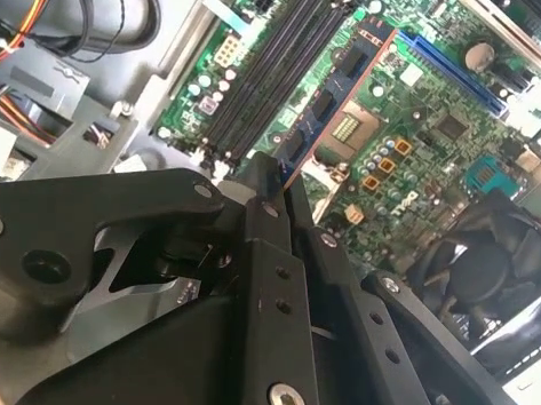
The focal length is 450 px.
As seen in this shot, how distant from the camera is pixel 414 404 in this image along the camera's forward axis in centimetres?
7.2

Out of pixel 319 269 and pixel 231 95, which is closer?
pixel 319 269

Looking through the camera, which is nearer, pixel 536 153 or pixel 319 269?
pixel 319 269

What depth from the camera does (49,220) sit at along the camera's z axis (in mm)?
76

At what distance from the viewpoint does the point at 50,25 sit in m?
0.304

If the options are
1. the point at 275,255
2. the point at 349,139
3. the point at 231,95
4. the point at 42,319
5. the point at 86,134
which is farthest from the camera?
the point at 349,139

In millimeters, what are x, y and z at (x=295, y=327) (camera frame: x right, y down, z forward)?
(4, 21, 77)

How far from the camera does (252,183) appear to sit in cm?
13.6

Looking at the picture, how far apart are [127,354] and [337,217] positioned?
32.4 cm

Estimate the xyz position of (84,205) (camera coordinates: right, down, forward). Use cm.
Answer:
(-3.5, 0.1, 8.4)

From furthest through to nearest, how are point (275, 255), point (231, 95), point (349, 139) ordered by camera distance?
1. point (349, 139)
2. point (231, 95)
3. point (275, 255)

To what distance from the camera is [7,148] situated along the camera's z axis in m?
0.187

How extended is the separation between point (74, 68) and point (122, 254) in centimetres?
22.0

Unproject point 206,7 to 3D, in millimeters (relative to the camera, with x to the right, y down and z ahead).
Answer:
(-44, -135, 308)

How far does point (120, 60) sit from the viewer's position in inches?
12.71

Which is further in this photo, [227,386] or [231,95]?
[231,95]

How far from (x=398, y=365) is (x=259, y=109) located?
26.8 cm

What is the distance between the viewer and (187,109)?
0.330 metres

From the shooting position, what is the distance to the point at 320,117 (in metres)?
0.140

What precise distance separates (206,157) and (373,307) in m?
0.258

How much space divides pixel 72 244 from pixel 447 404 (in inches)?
3.06

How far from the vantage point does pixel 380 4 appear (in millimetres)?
300

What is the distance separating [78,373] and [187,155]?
293 millimetres
